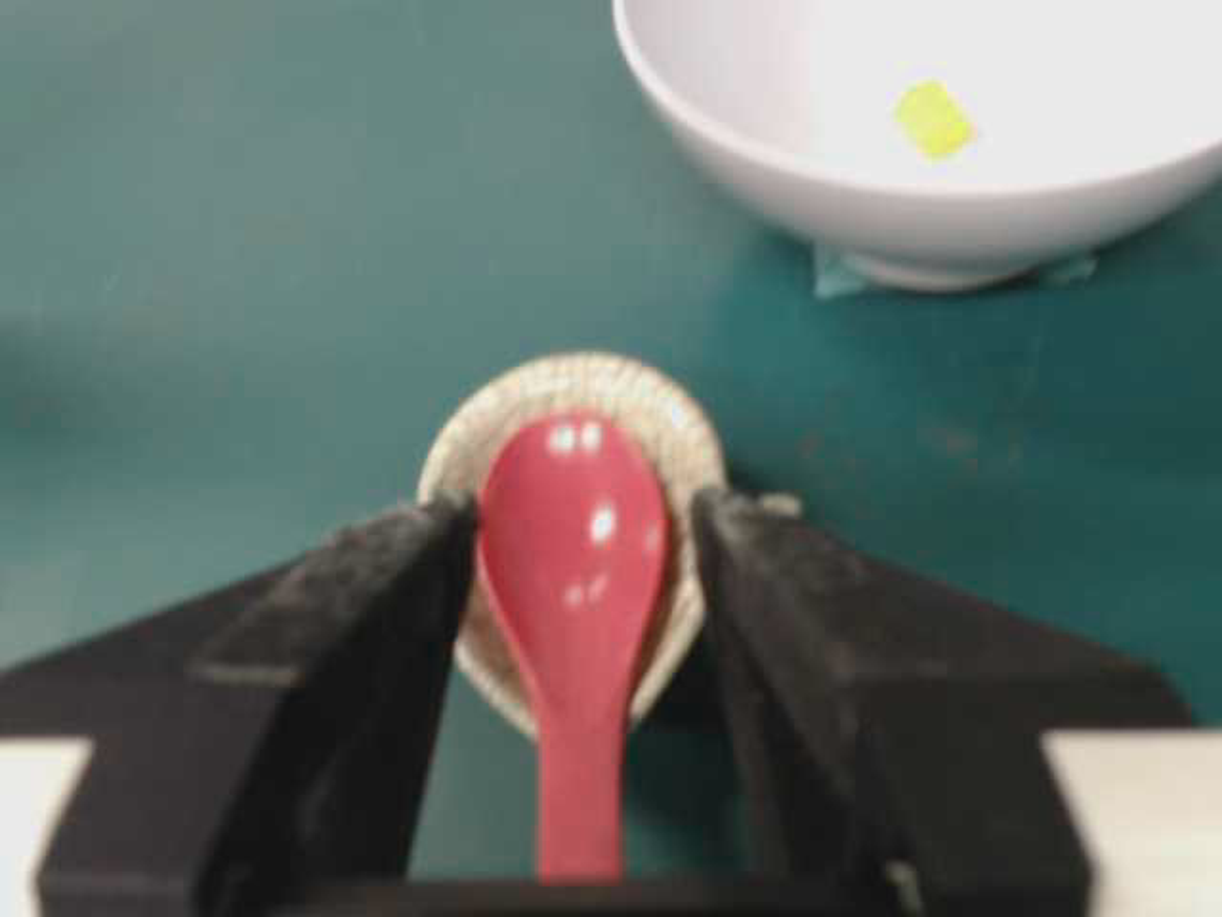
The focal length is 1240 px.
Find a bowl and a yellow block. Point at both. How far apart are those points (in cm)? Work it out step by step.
Bowl: pixel (804, 104), depth ~ 31.9 cm
Yellow block: pixel (930, 115), depth ~ 30.4 cm
Difference in the image plane ~ 2.9 cm
Depth difference = 31.9 - 30.4 = 1.5 cm
Total distance = sqrt(difference in the image plane**2 + depth difference**2) = sqrt(2.9**2 + 1.5**2) = 3.3 cm
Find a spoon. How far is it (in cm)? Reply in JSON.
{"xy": [569, 505], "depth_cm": 24.9}
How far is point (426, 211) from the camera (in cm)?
35.0
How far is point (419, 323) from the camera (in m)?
0.321
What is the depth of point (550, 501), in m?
0.250
